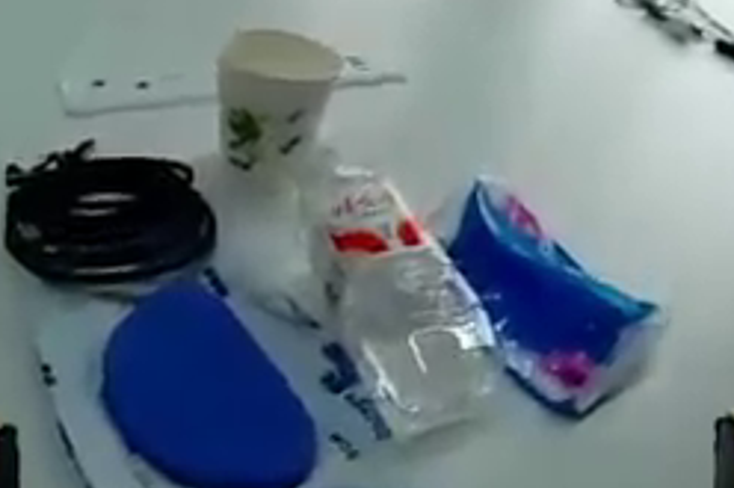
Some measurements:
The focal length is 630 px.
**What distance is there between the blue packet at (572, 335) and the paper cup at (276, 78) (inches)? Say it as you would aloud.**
eight inches

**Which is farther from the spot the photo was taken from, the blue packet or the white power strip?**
the white power strip

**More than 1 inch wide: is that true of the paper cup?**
yes

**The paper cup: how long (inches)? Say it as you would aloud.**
three inches

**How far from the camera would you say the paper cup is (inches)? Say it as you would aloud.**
thirteen inches

